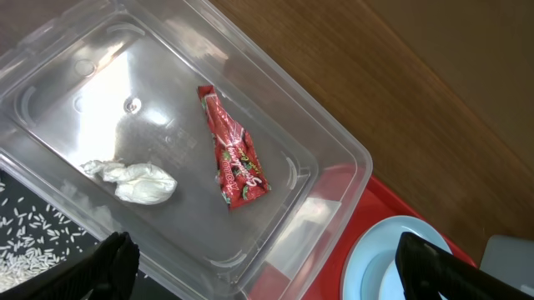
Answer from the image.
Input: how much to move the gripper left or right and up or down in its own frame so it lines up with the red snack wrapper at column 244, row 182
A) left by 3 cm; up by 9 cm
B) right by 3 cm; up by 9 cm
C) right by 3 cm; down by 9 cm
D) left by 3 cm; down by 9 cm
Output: D
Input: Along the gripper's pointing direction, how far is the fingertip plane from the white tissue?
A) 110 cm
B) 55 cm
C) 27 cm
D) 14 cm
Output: D
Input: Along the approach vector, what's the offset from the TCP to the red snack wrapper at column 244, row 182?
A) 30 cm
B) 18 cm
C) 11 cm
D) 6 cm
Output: B
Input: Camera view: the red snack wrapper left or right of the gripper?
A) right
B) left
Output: B
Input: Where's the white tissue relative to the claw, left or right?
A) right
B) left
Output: B
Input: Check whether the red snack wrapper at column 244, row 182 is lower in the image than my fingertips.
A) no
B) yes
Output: A
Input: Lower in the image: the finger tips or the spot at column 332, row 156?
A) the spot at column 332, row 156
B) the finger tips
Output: B
